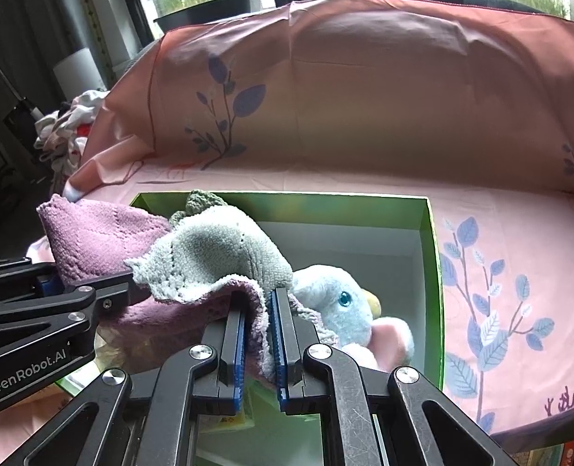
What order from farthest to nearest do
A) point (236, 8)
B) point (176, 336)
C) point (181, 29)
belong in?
1. point (236, 8)
2. point (181, 29)
3. point (176, 336)

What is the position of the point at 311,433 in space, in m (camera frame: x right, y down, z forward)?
(0.020, 0.139, 0.162)

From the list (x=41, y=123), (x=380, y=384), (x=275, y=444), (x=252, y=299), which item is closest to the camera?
(x=380, y=384)

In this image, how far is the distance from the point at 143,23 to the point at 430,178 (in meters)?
1.280

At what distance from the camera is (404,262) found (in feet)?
0.786

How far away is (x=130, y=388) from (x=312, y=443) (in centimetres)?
15.3

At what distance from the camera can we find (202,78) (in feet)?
1.268

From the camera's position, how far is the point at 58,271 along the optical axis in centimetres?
11.7

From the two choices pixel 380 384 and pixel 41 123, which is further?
pixel 41 123

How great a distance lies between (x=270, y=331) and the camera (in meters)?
0.097

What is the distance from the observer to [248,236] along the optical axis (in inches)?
5.01

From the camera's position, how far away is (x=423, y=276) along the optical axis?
0.633ft

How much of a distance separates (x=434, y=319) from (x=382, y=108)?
0.924 ft

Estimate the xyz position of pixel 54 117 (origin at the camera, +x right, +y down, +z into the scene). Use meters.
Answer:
(-0.522, -0.264, 0.451)

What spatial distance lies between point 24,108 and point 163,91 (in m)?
0.935

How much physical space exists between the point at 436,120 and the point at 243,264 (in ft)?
1.067

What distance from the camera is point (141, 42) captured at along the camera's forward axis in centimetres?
94.2

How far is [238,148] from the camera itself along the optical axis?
44.5 cm

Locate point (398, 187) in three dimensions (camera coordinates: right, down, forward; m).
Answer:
(0.133, -0.053, 0.319)

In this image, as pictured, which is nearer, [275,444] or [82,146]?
[275,444]

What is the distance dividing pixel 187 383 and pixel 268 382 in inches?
1.50

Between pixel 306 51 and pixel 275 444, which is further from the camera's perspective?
pixel 306 51

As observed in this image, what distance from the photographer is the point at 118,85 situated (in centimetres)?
41.5
